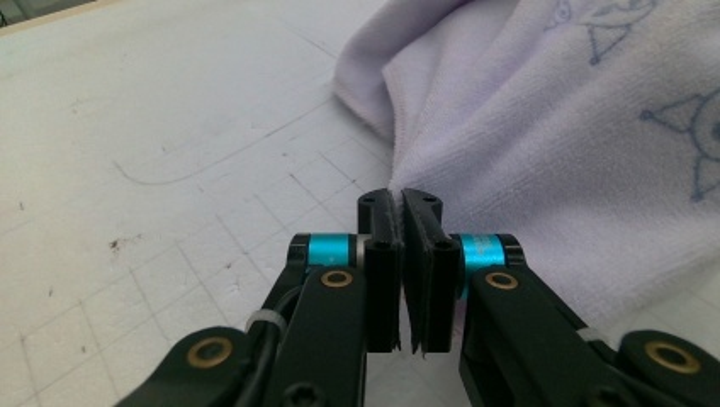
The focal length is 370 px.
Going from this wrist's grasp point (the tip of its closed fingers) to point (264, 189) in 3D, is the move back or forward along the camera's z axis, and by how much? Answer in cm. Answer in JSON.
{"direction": "forward", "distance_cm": 6.2}

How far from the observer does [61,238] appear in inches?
6.25

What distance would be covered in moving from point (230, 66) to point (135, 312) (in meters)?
0.168

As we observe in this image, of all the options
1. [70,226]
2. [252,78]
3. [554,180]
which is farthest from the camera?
[252,78]

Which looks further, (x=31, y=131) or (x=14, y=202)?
(x=31, y=131)

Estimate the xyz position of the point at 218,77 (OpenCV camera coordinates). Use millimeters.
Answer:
(-91, -81, 235)

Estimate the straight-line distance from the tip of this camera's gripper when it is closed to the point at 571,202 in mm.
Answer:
58

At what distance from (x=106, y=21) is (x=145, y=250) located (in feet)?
0.767

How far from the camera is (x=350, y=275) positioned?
0.237ft

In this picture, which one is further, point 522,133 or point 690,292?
point 690,292

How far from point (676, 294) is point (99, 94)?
1.019 ft

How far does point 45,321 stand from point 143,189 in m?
0.066

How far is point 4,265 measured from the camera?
0.495ft

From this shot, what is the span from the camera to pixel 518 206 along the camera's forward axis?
11.6 cm

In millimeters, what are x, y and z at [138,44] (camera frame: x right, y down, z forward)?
(-159, -114, 262)

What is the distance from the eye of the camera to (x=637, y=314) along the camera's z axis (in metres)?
0.128

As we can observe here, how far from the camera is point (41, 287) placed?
0.474ft

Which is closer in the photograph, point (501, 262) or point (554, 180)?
point (501, 262)

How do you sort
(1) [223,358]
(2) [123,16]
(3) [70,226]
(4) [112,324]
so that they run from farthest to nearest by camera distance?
(2) [123,16] > (3) [70,226] > (4) [112,324] > (1) [223,358]

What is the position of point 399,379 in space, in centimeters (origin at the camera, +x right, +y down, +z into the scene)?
(1.3, 5.9, 12.2)

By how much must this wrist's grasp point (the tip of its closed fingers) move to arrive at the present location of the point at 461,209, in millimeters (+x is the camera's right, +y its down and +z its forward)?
(23, -6, 6)

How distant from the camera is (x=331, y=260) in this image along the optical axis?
0.269ft

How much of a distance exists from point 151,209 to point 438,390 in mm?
143

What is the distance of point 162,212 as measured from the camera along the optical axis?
0.547 ft

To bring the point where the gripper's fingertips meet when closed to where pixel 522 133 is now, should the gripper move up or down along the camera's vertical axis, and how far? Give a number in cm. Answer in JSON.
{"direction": "up", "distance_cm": 2.9}

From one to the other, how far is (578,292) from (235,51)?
248 millimetres

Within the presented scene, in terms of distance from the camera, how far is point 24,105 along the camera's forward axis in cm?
21.9
